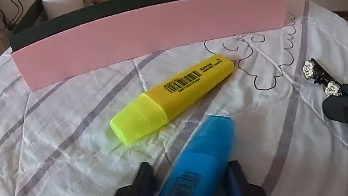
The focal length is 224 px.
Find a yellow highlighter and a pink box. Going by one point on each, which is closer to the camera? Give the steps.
Yellow highlighter: pixel (172, 96), depth ≈ 14.1 cm
Pink box: pixel (156, 34), depth ≈ 18.9 cm
Comparison: 14.1 < 18.9
Closer to the camera: yellow highlighter
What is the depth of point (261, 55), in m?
0.189
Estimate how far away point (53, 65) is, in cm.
17.1
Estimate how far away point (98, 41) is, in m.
0.173
